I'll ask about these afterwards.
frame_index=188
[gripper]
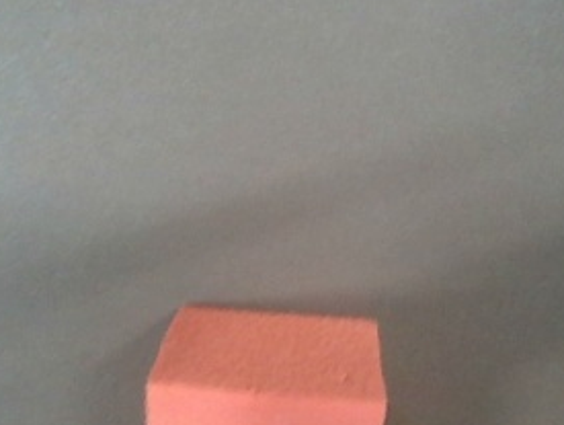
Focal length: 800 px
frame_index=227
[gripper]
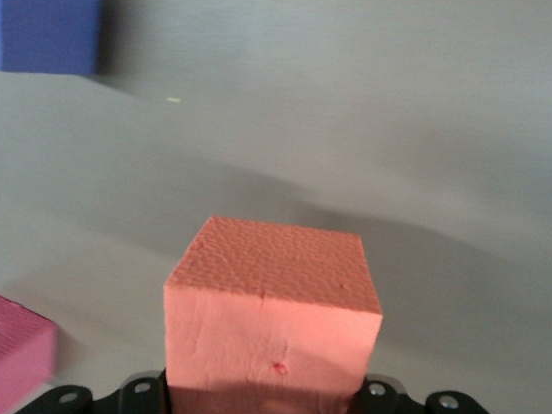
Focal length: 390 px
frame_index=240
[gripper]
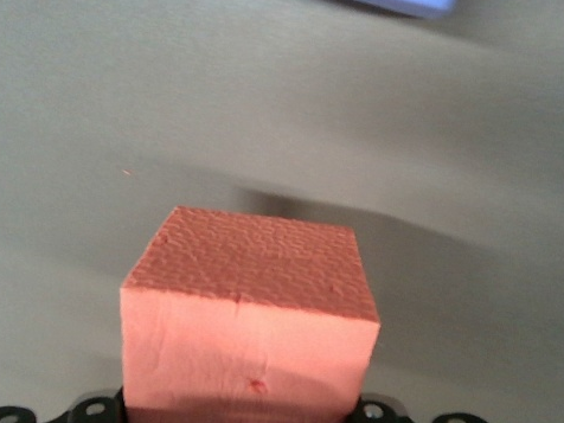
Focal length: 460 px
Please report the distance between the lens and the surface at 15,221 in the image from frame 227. ~0.282 m.
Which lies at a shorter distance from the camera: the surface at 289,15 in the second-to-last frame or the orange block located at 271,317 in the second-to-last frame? The orange block located at 271,317 in the second-to-last frame.
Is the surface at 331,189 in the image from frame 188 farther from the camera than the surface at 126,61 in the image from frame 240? Yep.
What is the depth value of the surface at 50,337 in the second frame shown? ~0.303 m.
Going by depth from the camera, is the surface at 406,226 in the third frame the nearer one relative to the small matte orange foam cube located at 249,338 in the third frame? Nope.
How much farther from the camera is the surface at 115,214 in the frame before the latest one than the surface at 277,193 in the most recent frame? 0.062 m.
